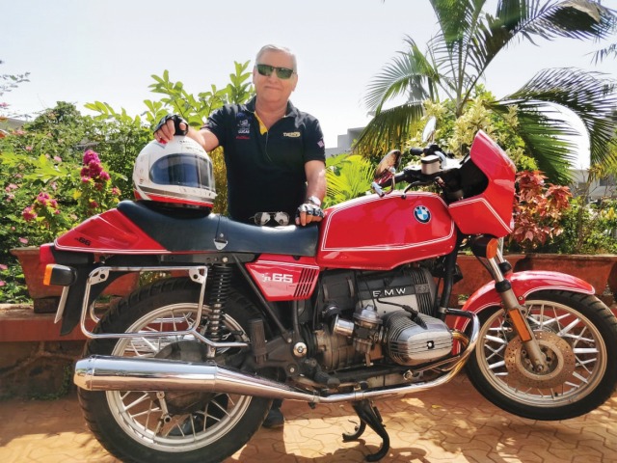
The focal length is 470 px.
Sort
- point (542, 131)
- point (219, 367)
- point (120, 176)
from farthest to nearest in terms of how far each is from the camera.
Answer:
1. point (542, 131)
2. point (120, 176)
3. point (219, 367)

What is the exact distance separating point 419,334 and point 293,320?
602 mm

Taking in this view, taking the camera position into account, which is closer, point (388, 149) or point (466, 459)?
point (466, 459)

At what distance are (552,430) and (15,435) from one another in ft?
10.7

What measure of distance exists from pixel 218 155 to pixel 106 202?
3.53 feet

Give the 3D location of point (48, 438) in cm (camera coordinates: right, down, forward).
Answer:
(-156, 124, 284)

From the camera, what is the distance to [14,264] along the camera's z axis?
18.6 ft

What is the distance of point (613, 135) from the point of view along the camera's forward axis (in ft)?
22.4

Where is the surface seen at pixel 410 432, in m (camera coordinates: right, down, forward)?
(0.63, 1.24, 2.92)

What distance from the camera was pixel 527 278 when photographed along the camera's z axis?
275 centimetres

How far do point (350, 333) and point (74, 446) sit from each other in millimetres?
1819

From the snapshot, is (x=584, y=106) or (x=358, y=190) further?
(x=584, y=106)

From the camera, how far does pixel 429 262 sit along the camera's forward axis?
2596 mm

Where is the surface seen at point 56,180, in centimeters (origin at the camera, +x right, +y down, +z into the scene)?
(-243, -49, 454)

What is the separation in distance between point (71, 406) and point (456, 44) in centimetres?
752

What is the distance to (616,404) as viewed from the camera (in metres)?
3.38

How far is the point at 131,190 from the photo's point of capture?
468cm

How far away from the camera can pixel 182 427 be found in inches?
90.6

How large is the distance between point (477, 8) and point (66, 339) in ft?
24.3

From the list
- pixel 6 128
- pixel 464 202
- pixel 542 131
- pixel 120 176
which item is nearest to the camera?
pixel 464 202

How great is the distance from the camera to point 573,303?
2.73 metres

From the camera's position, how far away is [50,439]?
2.83 metres

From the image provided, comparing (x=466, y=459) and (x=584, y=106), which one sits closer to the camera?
(x=466, y=459)
